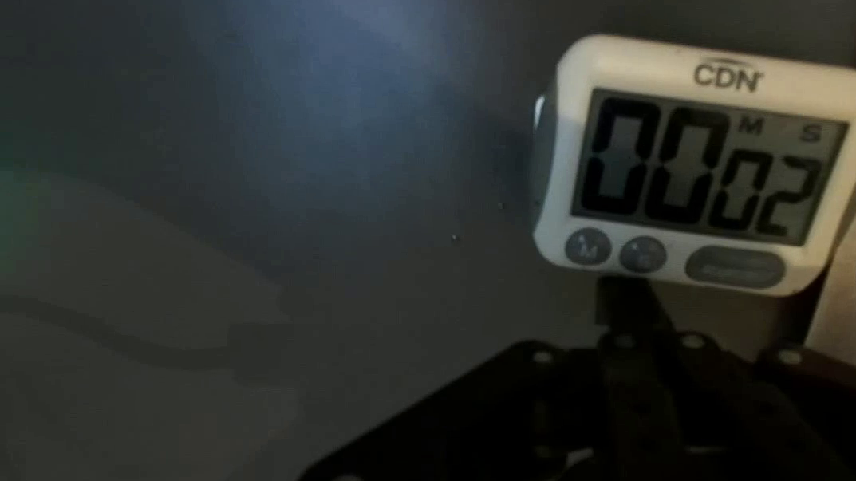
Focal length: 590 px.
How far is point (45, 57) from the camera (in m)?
0.173
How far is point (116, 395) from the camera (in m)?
0.228
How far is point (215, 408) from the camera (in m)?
0.227
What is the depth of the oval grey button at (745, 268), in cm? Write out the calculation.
Real size ≈ 2.6 cm
Edge pixels: (688, 260), (783, 274)
Apparent size = sqrt((783 - 688)^2 + (274 - 260)^2) = 96 px
Depth = focal length * real size / apparent size = 590 * 2.6 / 96 = 16.0 cm
